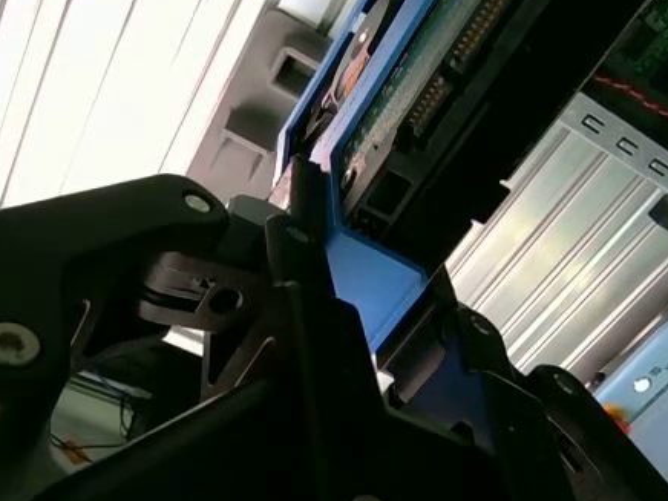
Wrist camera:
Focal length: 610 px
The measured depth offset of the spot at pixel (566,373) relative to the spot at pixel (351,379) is 0.04 m.
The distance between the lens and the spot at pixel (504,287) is 0.54 m.
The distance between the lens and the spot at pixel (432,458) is 0.08 m.
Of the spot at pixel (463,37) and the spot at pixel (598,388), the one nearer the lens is the spot at pixel (463,37).
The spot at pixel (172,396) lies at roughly 1.36 m from the camera.
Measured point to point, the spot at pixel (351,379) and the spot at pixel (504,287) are 0.48 m apart.
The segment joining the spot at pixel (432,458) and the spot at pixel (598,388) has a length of 0.54 m.
